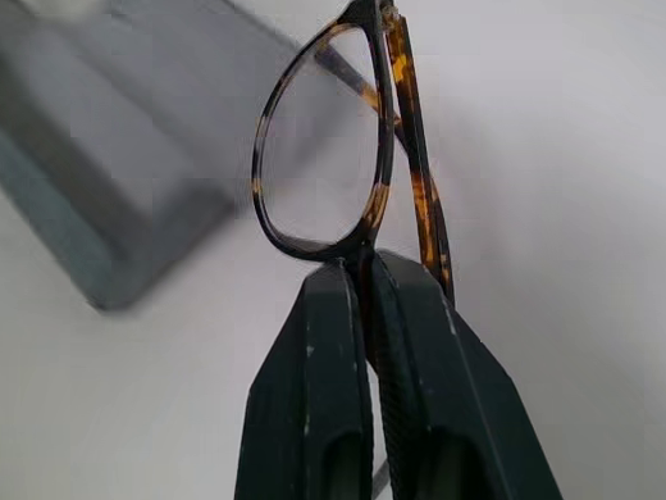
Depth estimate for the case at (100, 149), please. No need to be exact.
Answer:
Roughly 8 in.
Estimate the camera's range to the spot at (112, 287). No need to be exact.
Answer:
Roughly 7 in.
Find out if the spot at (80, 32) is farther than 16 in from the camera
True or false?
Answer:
False.
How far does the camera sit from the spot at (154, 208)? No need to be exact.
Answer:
Roughly 8 in.
